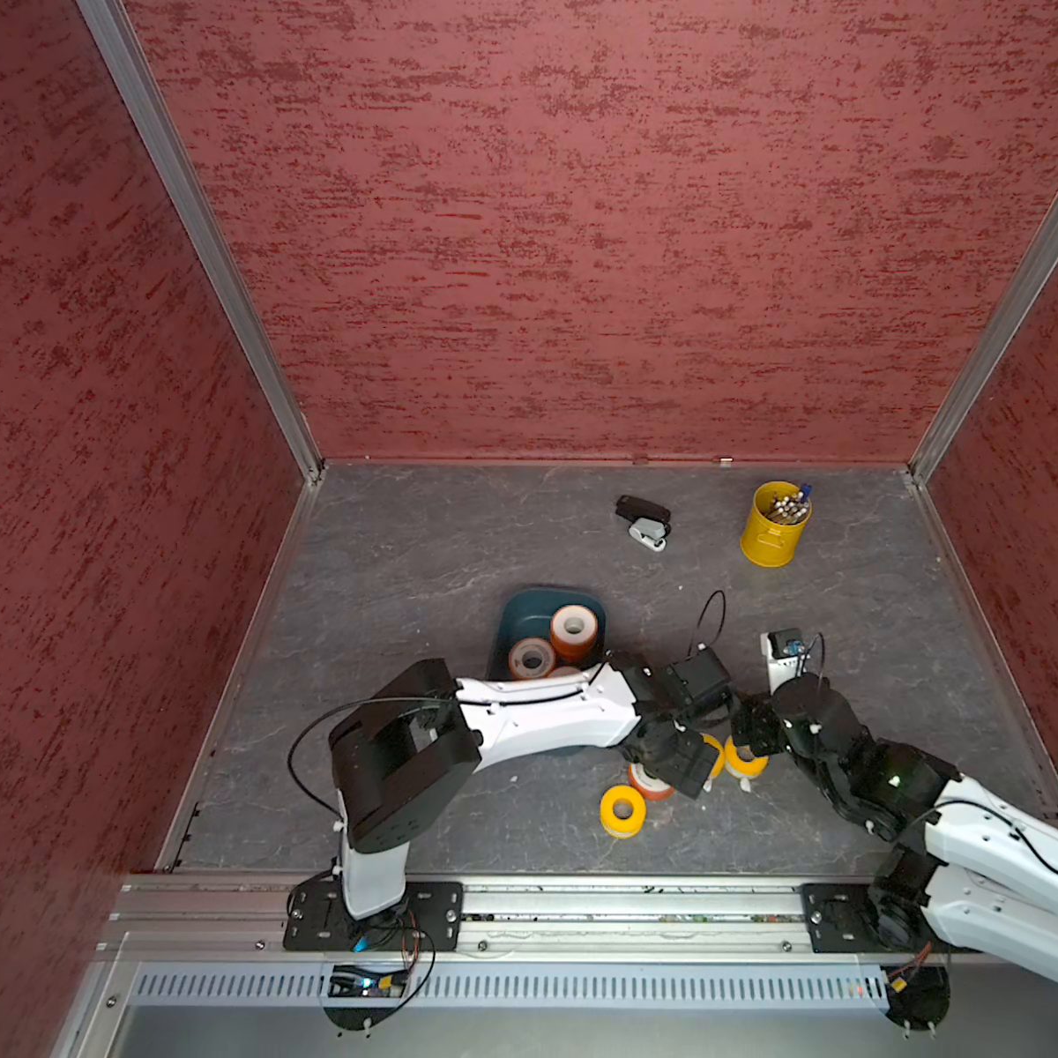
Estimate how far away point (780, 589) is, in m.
1.059
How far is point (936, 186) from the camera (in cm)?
86.7
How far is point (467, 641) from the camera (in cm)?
99.5
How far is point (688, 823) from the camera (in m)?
0.828
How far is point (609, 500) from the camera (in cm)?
118.1
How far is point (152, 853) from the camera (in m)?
0.837
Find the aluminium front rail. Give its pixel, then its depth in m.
(176, 920), 0.768 m
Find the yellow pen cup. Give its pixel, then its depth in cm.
(779, 511), 94.4 cm
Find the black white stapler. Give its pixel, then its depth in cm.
(650, 527), 109.3 cm
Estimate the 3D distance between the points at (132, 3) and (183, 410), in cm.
46.2
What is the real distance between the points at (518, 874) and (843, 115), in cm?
102.8
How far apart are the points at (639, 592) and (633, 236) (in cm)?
54.4
